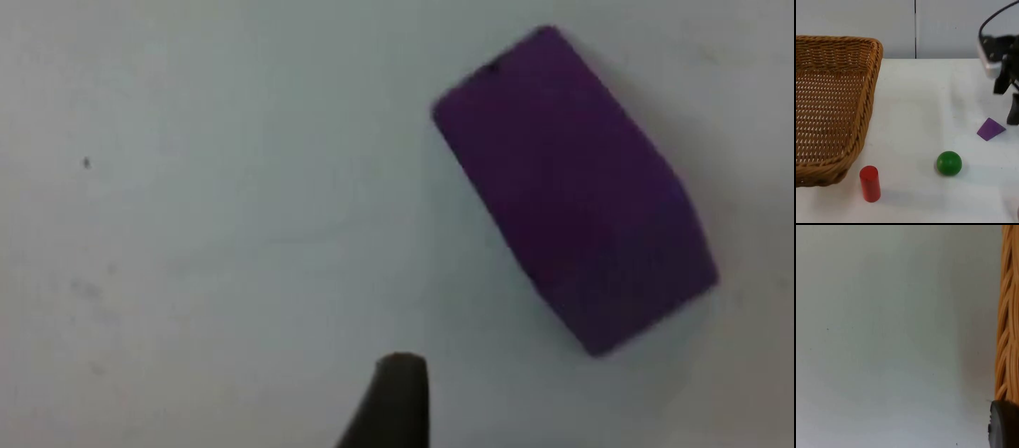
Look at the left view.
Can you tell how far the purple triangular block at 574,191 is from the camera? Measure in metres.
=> Approximately 0.14 m.
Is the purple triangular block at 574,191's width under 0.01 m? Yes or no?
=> no
